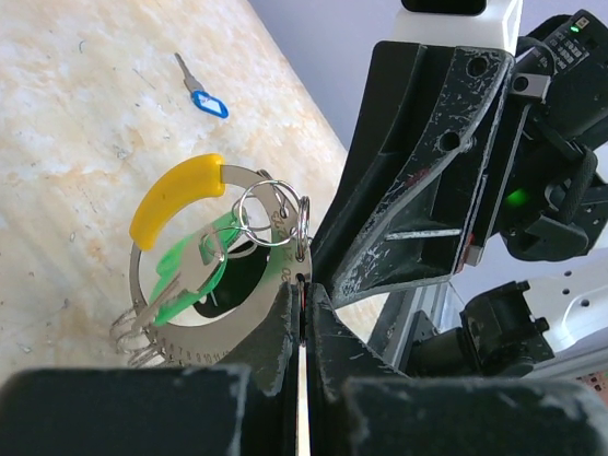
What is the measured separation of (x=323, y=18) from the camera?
73.5 cm

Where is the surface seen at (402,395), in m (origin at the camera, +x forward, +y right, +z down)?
(0.033, 0.008, 0.013)

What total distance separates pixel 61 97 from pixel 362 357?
29.8cm

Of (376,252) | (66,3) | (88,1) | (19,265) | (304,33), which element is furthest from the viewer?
(304,33)

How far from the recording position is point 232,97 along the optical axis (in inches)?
19.25

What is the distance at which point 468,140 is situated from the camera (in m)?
0.17

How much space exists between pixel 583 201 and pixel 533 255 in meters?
0.05

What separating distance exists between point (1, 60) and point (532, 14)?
664mm

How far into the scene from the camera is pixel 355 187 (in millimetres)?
173

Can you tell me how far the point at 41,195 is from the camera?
0.803ft

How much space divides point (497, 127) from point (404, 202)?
0.06m

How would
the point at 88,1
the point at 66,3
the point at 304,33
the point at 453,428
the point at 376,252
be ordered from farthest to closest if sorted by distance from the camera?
the point at 304,33 > the point at 88,1 > the point at 66,3 > the point at 376,252 > the point at 453,428

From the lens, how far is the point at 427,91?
0.607 feet

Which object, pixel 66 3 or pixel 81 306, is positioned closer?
pixel 81 306

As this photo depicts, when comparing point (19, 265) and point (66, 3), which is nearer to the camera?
point (19, 265)

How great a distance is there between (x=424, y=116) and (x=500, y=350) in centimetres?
33.4

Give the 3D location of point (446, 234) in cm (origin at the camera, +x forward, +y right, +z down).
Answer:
(18.7, 6.2, 0.3)

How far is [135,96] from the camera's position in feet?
1.17

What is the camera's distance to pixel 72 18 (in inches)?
13.48

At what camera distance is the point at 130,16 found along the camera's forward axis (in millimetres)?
408

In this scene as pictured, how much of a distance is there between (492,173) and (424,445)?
0.627 feet

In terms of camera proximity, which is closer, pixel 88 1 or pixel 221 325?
pixel 221 325

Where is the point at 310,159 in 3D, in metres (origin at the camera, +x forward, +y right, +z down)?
(0.578, 0.008, -0.092)
